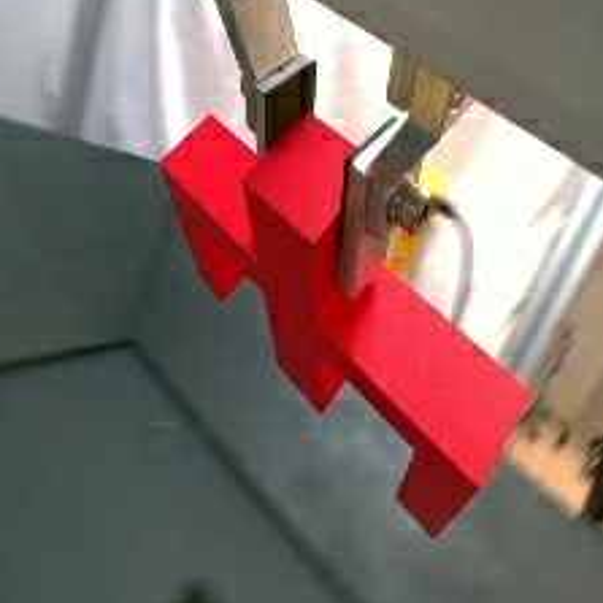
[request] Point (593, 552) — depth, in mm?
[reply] About 433 mm from the camera.
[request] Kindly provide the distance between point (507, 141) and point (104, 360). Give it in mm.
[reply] Close to 571 mm.
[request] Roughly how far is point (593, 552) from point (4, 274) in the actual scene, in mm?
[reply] Estimated: 653 mm.
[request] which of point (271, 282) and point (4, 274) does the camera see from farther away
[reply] I'd go with point (4, 274).
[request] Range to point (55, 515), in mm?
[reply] Depth: 345 mm.
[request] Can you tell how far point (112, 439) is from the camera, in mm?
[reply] The depth is 437 mm.
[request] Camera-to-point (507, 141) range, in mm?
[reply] That's 579 mm.
